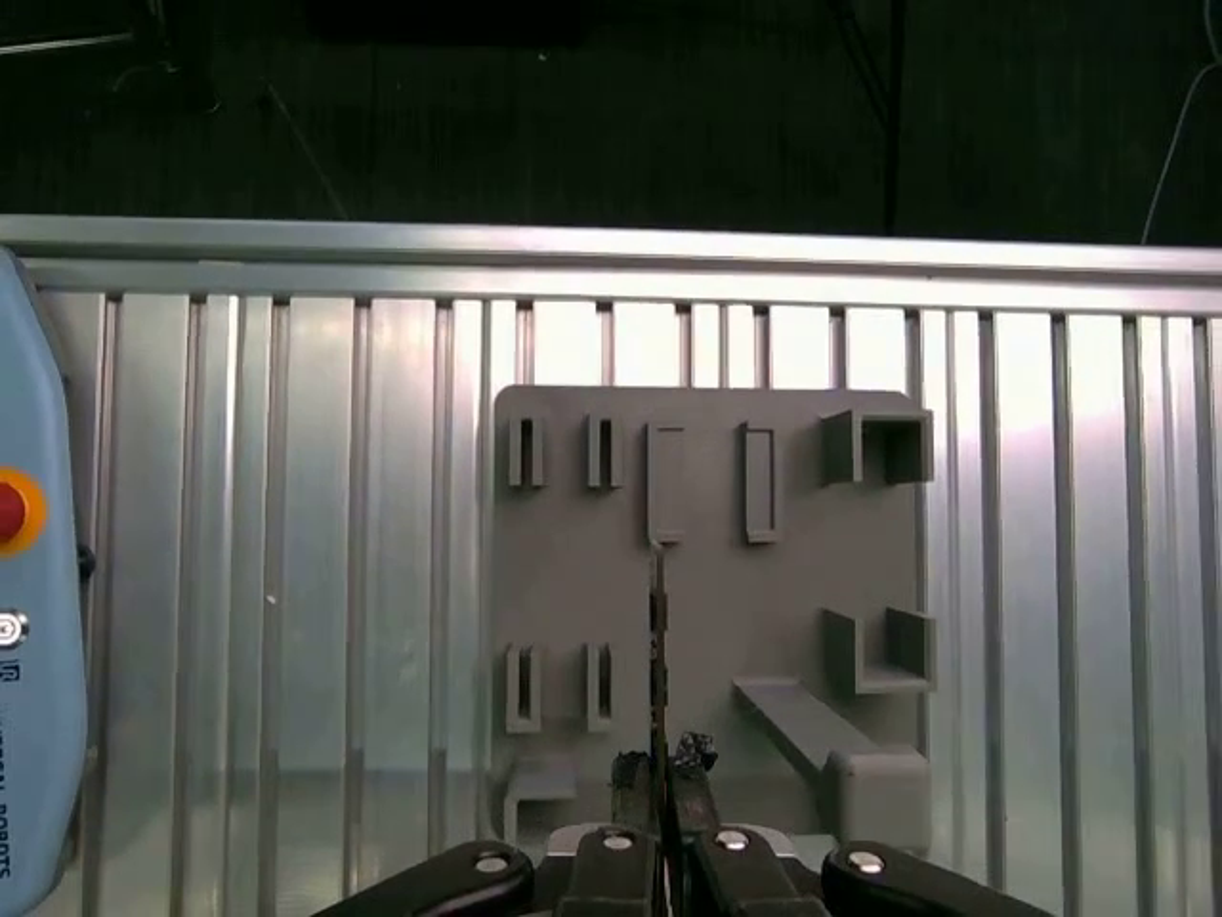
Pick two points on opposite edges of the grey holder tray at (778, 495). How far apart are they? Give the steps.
Real span ≈ 20.1 cm
Edge pixels: (491, 615), (930, 620)
Span in pixels = √((930 − 491)² + (620 − 615)²) = 439 px
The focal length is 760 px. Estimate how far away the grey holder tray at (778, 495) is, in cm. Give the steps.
Depth = focal length × real span ÷ span in pixels = 760 × 20.1 ÷ 439 = 34.8 cm
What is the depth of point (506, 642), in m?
0.359
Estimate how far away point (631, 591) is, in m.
0.363
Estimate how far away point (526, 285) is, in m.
0.373
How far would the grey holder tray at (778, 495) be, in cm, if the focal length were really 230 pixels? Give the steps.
Depth = focal length × real span ÷ span in pixels = 230 × 20.1 ÷ 439 = 10.5 cm
